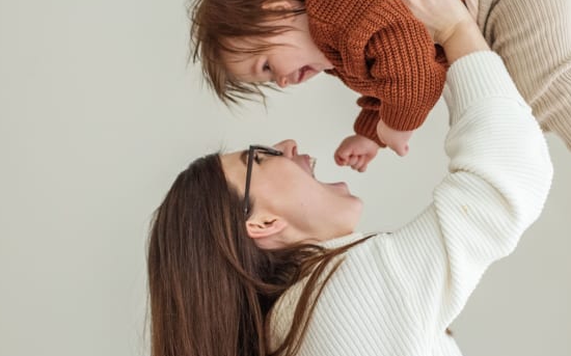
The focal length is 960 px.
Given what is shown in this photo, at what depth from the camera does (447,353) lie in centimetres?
143

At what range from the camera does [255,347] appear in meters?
1.44

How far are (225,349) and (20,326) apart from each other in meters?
1.24

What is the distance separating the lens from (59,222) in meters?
2.47

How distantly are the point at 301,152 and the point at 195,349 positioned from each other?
3.39 feet

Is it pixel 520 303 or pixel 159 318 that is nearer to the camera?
pixel 159 318

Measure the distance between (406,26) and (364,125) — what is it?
37 cm

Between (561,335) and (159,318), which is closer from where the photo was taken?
(159,318)

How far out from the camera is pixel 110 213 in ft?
8.05

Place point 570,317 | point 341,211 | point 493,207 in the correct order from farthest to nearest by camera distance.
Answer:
point 570,317 > point 341,211 > point 493,207

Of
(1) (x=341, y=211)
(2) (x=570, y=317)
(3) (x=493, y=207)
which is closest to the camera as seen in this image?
(3) (x=493, y=207)

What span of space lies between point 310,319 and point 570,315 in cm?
115

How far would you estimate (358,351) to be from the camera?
4.36ft

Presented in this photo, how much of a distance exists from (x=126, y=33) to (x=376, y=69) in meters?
1.20

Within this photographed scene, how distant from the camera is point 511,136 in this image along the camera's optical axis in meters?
1.26

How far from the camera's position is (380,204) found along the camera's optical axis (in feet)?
7.78

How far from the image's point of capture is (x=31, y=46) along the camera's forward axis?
248cm

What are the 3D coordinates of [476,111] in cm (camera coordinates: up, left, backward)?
(9, -25, -128)

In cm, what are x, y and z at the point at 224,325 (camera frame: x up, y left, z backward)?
(-22, 9, -142)

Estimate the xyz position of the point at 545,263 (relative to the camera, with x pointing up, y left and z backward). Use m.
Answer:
(-0.20, -0.62, -2.30)

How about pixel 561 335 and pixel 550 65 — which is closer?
pixel 550 65

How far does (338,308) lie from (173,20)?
1.30 m

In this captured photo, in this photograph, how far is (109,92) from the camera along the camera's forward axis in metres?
2.45
